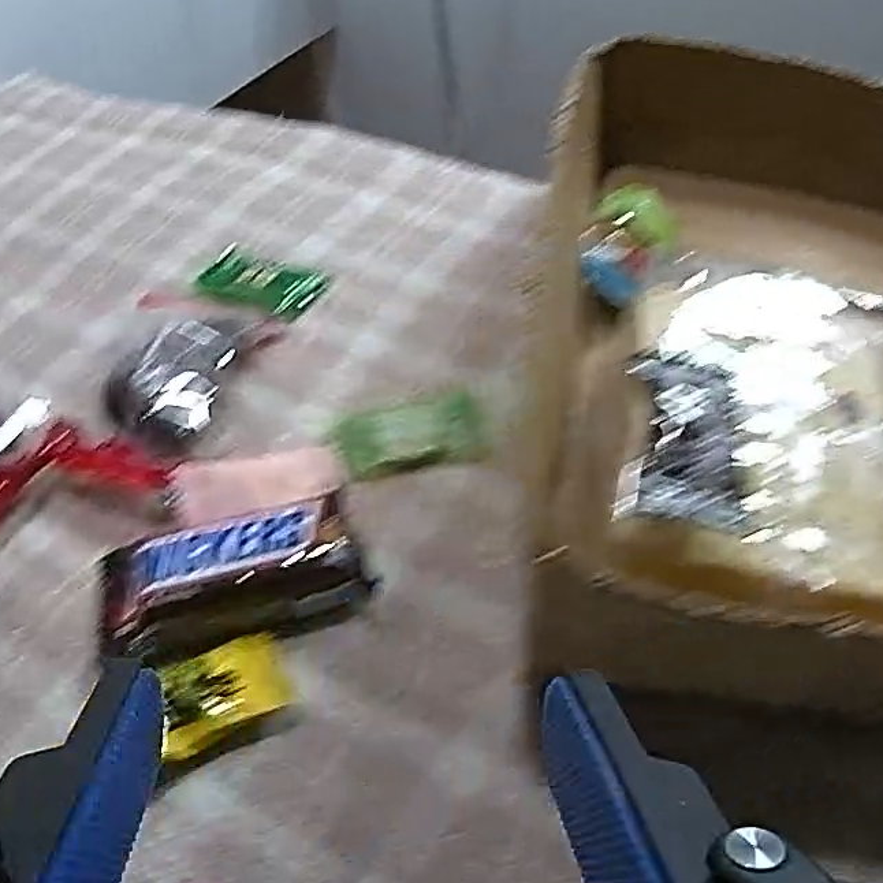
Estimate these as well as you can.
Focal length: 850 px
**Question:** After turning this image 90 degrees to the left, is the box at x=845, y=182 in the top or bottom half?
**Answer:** top

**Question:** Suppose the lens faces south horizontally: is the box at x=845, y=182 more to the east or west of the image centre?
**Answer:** west

